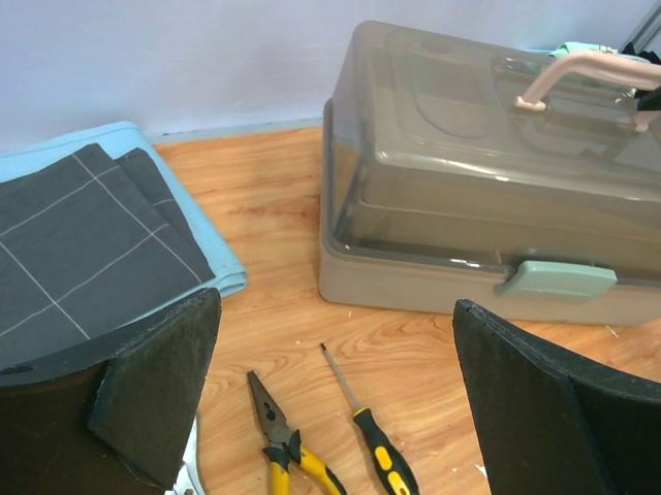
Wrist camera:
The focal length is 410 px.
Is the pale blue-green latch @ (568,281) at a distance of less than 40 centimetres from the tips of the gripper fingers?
yep

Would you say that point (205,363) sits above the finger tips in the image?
nope

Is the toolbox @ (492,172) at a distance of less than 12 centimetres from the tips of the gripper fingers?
nope

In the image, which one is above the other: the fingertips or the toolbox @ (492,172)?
the toolbox @ (492,172)

